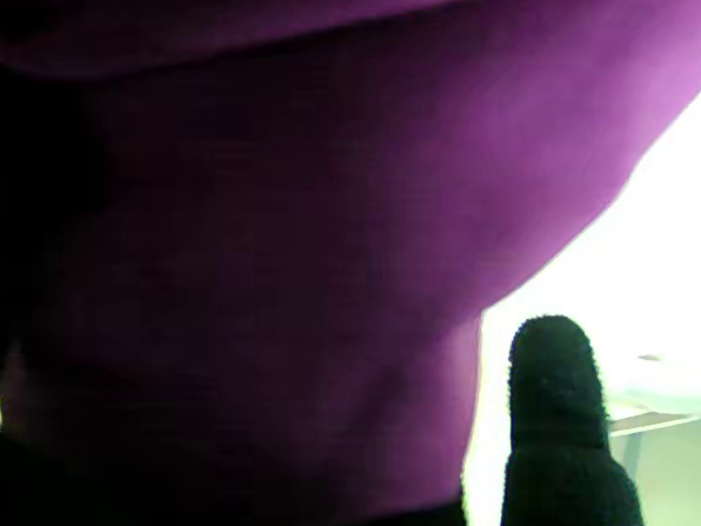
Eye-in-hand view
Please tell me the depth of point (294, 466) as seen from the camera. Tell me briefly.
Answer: 3.9 in.
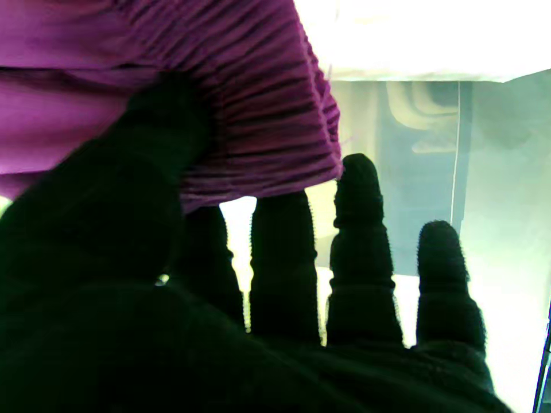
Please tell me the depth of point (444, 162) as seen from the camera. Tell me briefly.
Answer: 23.1 in.
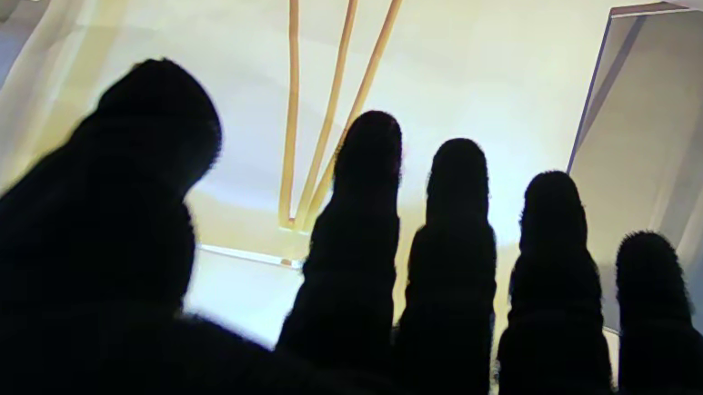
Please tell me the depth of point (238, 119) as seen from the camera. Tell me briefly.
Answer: 25.9 in.
